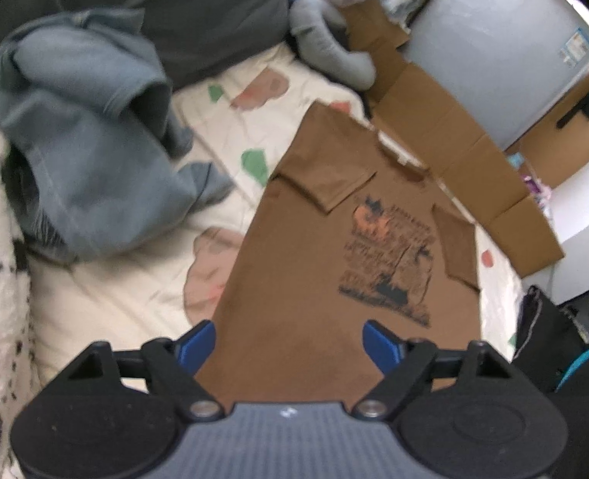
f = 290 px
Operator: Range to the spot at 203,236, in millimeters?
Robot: around 380 millimeters
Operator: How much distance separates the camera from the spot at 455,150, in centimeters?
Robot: around 71.1 centimeters
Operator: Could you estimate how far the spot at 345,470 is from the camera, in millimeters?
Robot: around 37 millimeters
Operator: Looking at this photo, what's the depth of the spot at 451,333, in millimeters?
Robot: around 474 millimeters
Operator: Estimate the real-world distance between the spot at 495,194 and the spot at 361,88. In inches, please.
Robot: around 19.0 inches
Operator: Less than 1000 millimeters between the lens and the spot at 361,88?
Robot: yes
